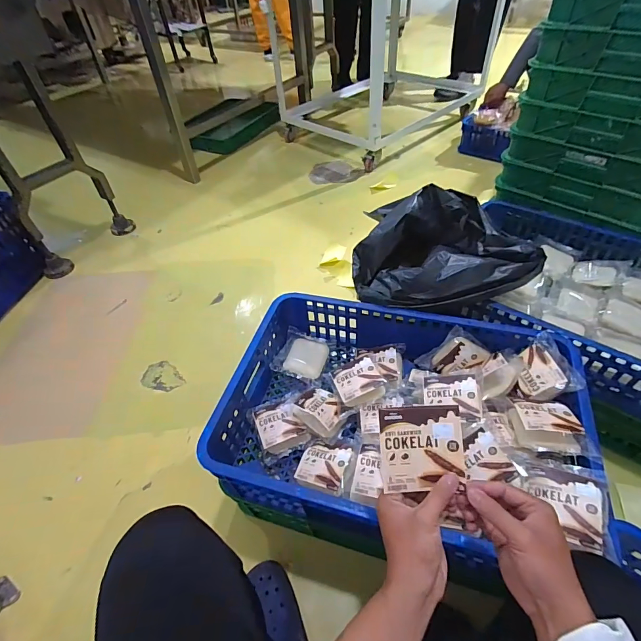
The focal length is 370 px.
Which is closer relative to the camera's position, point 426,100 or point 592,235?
point 592,235

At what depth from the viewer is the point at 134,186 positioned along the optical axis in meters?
1.859

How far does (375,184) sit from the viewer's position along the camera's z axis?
1735 mm

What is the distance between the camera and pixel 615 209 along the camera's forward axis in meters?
0.881

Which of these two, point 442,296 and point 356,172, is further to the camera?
point 356,172

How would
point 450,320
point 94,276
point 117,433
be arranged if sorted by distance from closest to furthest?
point 450,320, point 117,433, point 94,276

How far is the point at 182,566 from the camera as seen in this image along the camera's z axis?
16.72 inches

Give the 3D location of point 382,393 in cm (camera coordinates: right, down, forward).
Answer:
(12.3, 14.4, 73.0)

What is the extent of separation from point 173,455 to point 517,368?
77.6 centimetres

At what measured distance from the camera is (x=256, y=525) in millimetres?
771

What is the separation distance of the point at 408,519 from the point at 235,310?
95.9 centimetres

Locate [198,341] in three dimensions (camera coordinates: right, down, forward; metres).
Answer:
(-0.380, 0.064, 1.141)

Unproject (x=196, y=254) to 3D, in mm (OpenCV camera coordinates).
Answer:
(-478, -255, 1421)

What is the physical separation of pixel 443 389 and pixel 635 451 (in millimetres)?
507

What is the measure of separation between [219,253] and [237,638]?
121.5 cm

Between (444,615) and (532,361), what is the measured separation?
1.455 ft

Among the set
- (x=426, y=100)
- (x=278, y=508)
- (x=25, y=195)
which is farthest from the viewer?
(x=426, y=100)

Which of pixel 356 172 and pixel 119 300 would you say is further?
pixel 356 172

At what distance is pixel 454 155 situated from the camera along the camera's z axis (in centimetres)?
184.1

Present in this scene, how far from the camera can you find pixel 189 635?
1.308 ft

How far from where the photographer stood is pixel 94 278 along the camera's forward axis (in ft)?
4.373

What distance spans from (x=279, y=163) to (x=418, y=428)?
1.786 meters

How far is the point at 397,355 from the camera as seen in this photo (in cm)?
81.9
